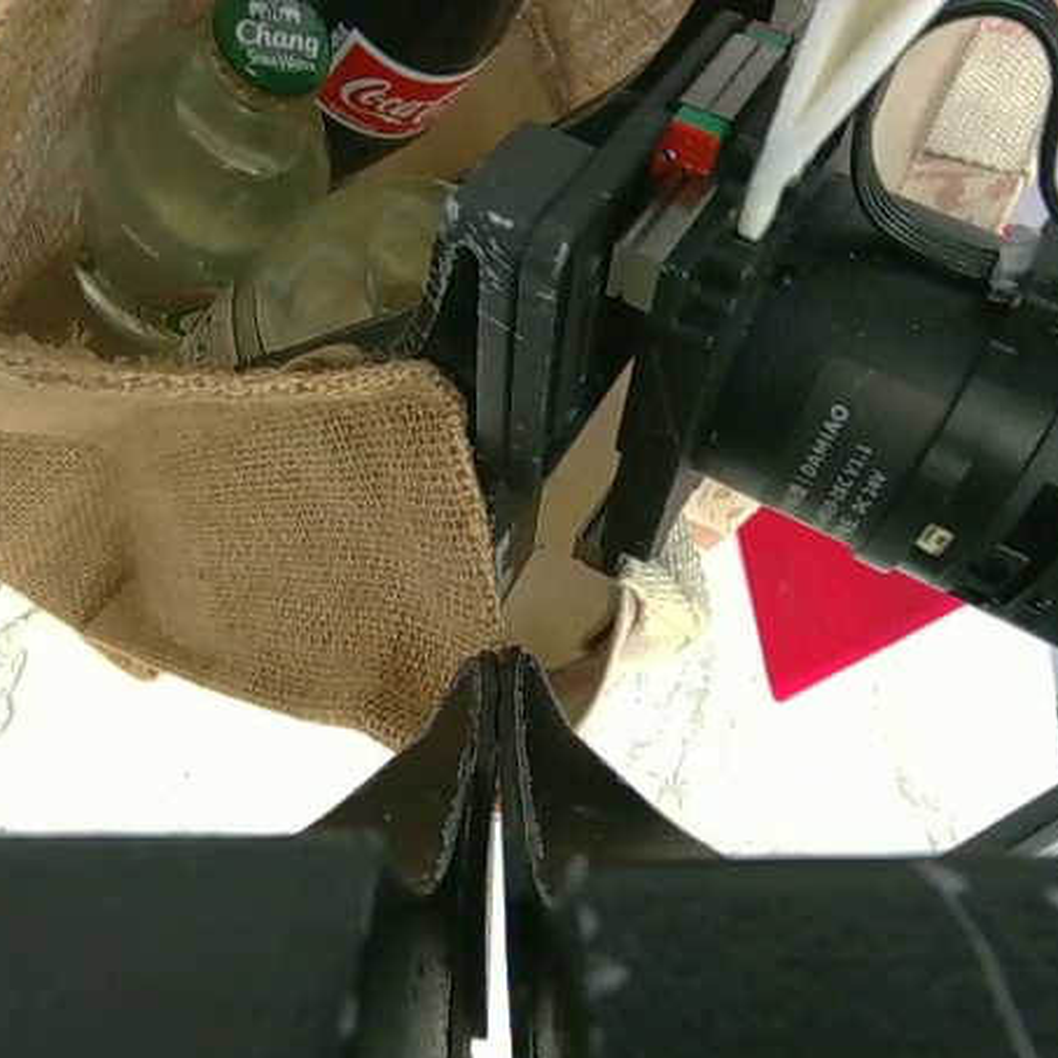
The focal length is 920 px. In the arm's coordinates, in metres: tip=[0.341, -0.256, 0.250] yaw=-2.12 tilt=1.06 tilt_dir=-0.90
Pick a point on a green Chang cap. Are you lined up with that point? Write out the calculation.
Green Chang cap: at (274, 40)
Where the gripper would land, going straight down: (186, 660)
Gap right in the image ≈ -0.022 m, ignoring height (the point only appears right of the landing spot because of the viewpoint)
Gap up in the image ≈ 0.139 m
Image right, in the arm's axes = (cos(yaw), sin(yaw)) = (cos(-2.12), sin(-2.12)) = (-0.522, -0.853)
Image up, in the arm's axes = (-sin(yaw), cos(yaw)) = (0.853, -0.522)
Move = gap right · image right + gap up · image up = -0.022 · (-0.522, -0.853) + 0.139 · (0.853, -0.522) = (0.130, -0.054) m
Goal = tip + move = (0.341, -0.256) + (0.130, -0.054) = (0.471, -0.310) m
Distance to move = √(0.130² + (-0.054)²) = 0.141 m
Lined up (within 0.02 m)? 0.141 ≥ 0.02, so no
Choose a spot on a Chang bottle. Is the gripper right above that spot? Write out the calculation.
Chang bottle: at (206, 134)
Where the gripper would land, going straight down: (186, 660)
Gap right in the image ≈ -0.029 m, ignoring height (the point only appears right of the landing spot because of the viewpoint)
Gap up in the image ≈ 0.130 m
Image right, in the arm's axes = (cos(yaw), sin(yaw)) = (cos(-2.12), sin(-2.12)) = (-0.522, -0.853)
Image up, in the arm's axes = (-sin(yaw), cos(yaw)) = (0.853, -0.522)
Move = gap right · image right + gap up · image up = -0.029 · (-0.522, -0.853) + 0.130 · (0.853, -0.522) = (0.126, -0.043) m
Goal = tip + move = (0.341, -0.256) + (0.126, -0.043) = (0.467, -0.299) m
Distance to move = √(0.126² + (-0.043)²) = 0.133 m
Lined up (within 0.02 m)? 0.133 ≥ 0.02, so no
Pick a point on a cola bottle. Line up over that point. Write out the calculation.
Cola bottle: at (405, 59)
Where the gripper would land, going straight down: (186, 660)
Gap right in the image ≈ 0.020 m
Gap up in the image ≈ 0.161 m
Image right, in the arm's axes = (cos(yaw), sin(yaw)) = (cos(-2.12), sin(-2.12)) = (-0.522, -0.853)
Image up, in the arm's axes = (-sin(yaw), cos(yaw)) = (0.853, -0.522)
Move = gap right · image right + gap up · image up = 0.020 · (-0.522, -0.853) + 0.161 · (0.853, -0.522) = (0.127, -0.101) m
Goal = tip + move = (0.341, -0.256) + (0.127, -0.101) = (0.468, -0.357) m
Distance to move = √(0.127² + (-0.101)²) = 0.162 m
Lined up before the move (within 0.02 m)? 0.162 ≥ 0.02, so no
